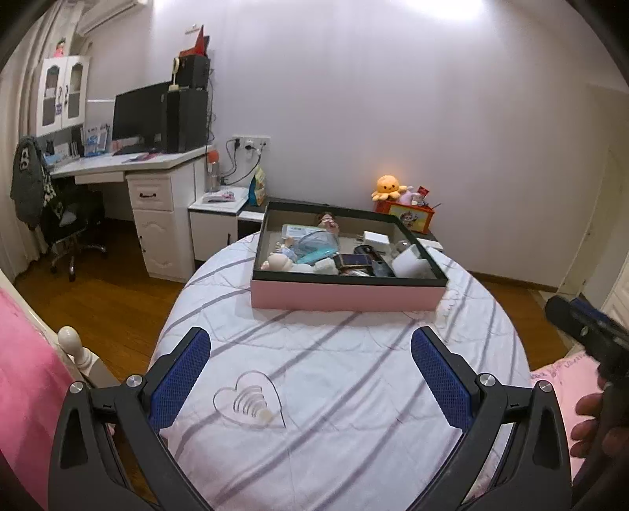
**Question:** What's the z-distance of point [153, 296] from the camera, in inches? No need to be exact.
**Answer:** Approximately 46 inches.

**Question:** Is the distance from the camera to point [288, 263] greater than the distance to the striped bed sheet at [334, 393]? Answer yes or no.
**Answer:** Yes.

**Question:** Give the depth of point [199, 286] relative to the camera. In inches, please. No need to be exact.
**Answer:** Approximately 13 inches.

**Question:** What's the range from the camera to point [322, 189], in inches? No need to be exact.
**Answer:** Approximately 59 inches.

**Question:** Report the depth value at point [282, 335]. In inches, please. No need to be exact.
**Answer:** Approximately 11 inches.

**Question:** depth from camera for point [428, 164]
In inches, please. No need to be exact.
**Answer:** Approximately 54 inches.

